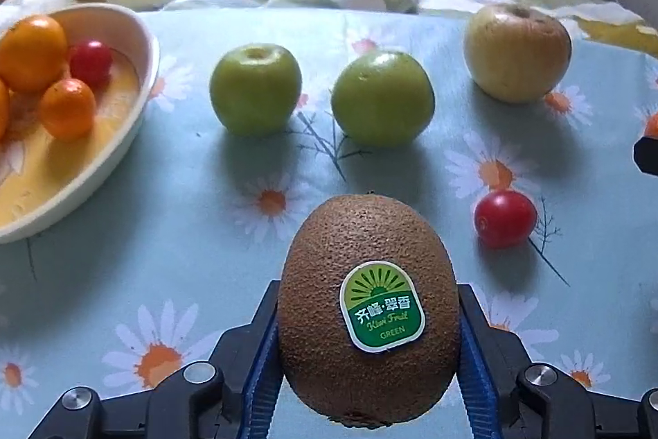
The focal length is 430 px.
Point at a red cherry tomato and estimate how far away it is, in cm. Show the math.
Location: (503, 215)
Endpoints: (505, 190), (505, 247)
Span in pixels = 247 - 190 = 57 px
Physical span ≈ 2.9 cm
Distance = focal length · physical span / span in pixels = 430 · 2.9 / 57 = 21.9 cm
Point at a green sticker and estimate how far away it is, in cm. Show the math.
Location: (384, 315)
Endpoints: (343, 318), (416, 292)
Span in pixels = √((416 - 343)² + (318 - 292)²) = 77 px
Physical span ≈ 1.7 cm
Distance = focal length · physical span / span in pixels = 430 · 1.7 / 77 = 9.5 cm
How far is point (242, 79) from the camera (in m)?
0.205
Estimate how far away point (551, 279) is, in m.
0.210
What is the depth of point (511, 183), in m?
0.243
